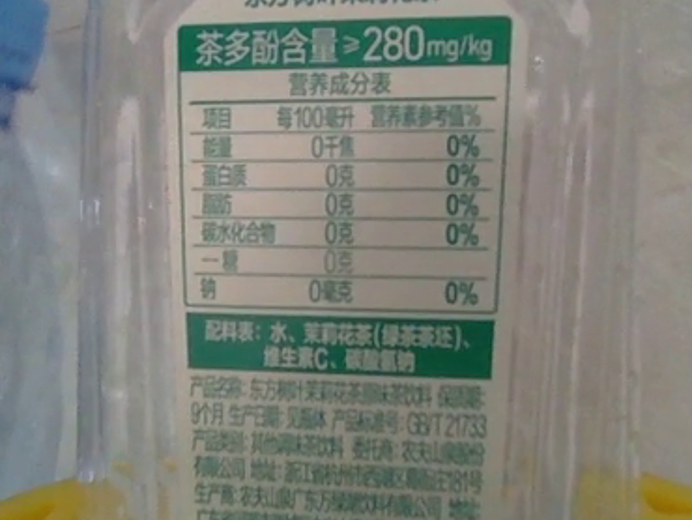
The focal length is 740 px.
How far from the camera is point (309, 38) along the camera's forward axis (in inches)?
2.78

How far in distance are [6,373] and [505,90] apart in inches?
4.90

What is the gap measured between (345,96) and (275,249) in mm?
17

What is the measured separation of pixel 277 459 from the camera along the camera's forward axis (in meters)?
0.075

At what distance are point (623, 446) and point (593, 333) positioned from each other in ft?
0.067

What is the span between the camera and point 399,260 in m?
0.072

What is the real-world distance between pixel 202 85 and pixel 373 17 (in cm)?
1.8

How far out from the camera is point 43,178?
0.147m

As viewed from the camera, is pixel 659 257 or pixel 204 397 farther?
pixel 659 257

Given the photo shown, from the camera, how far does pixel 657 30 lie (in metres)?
0.129

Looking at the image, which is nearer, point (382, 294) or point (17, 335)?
point (382, 294)

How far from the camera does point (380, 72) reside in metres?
0.070

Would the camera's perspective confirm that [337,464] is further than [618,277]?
No

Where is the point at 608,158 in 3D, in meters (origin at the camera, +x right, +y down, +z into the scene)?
(0.046, -0.018, 0.130)

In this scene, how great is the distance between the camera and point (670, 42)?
0.129 metres

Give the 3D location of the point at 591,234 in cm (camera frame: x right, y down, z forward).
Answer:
(4.3, -0.5, 13.0)

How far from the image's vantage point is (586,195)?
130 millimetres

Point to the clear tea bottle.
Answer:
(343, 158)
